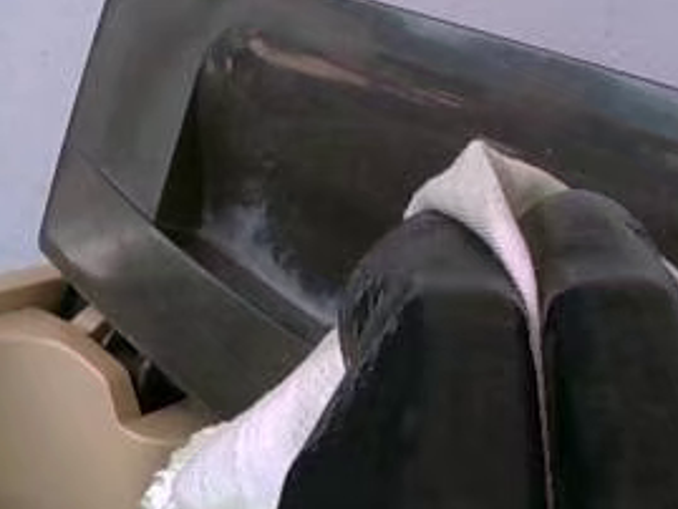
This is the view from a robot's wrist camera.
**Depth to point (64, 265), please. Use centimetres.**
about 41.4 cm

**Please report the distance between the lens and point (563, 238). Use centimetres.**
about 8.5 cm

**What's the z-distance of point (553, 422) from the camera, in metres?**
about 0.070 m

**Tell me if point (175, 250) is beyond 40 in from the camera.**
no

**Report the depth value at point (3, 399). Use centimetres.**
about 40.2 cm

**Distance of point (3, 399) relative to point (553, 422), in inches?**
about 14.3 in

